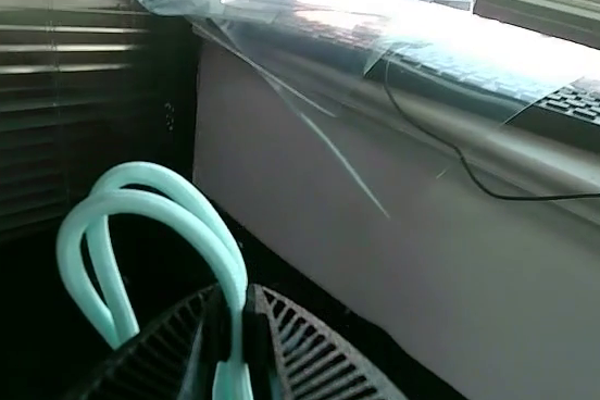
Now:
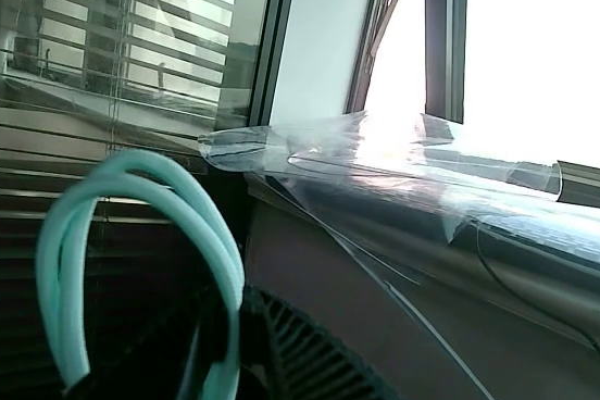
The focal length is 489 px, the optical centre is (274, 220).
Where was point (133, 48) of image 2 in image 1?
out of view
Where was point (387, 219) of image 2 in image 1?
[313, 55]
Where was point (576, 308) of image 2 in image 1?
[454, 127]
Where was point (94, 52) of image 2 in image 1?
out of view
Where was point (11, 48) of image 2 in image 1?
out of view
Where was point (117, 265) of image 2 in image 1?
[77, 111]
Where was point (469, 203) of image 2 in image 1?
[387, 35]
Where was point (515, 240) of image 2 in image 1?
[420, 71]
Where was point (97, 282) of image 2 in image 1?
[61, 128]
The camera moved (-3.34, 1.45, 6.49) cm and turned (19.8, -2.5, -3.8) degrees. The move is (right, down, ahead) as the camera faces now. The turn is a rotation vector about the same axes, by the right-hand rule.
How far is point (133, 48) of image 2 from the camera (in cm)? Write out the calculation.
Same point in image 1: out of view, so can't triangulate
Depth by eye ≈ 54.5 cm
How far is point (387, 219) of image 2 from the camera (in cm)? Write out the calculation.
Same point in image 1: (313, 55)
Lens distortion: small
With the camera's turn undone = (313, 55) rotated by (-19.8, 2.5, 3.8) degrees = (337, 233)
Disparity in x = 337 − 387 = -50 px
Pixels from centre = 337 − 274 = 63 px
Depth = (focal length × move right − pixels from centre × move ahead) / disparity = (489 × (-3.34) − 63 × 6.49) / (-50) = (-1633.26 − 408.87) / (-50) = -2042.13 / (-50) = 40.8 cm
